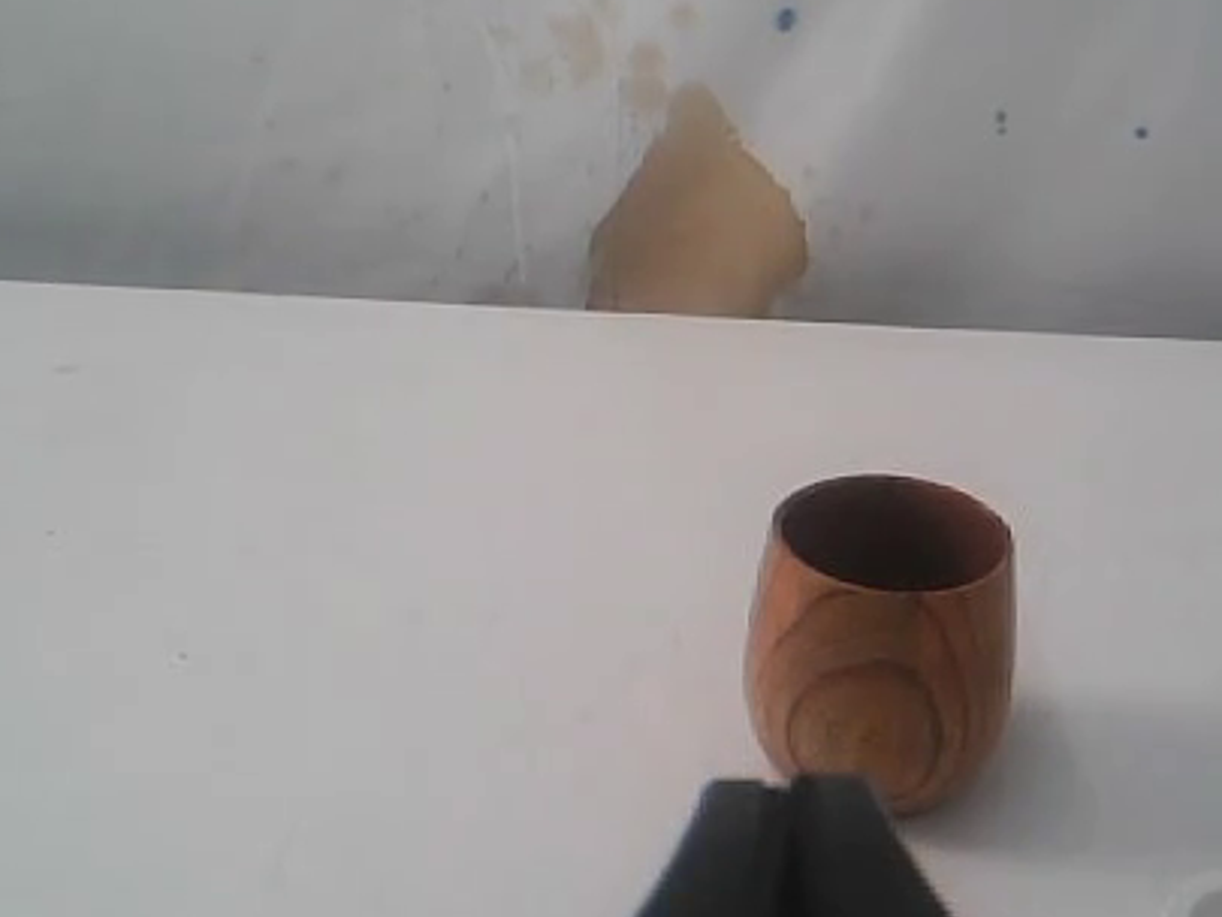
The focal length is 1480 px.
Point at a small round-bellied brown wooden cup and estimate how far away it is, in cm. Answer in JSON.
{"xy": [882, 604], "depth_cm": 37.2}
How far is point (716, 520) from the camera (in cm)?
55.9
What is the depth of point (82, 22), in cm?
72.4
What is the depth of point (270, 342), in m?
0.687
